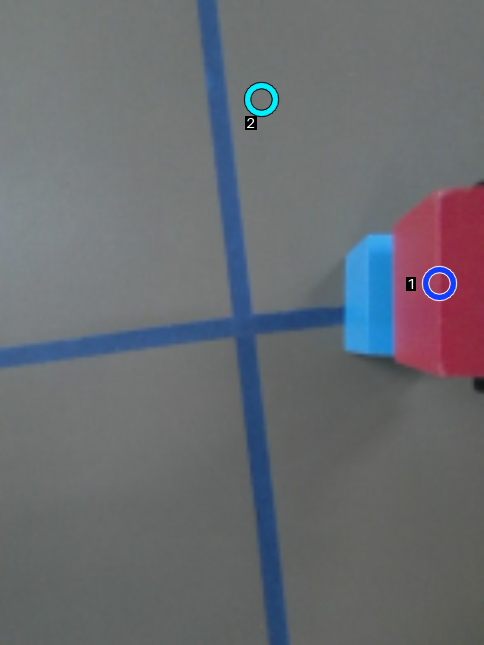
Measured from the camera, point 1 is 130 millimeters away.
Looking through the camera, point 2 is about 238 millimeters away.
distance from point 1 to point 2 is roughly 156 millimeters
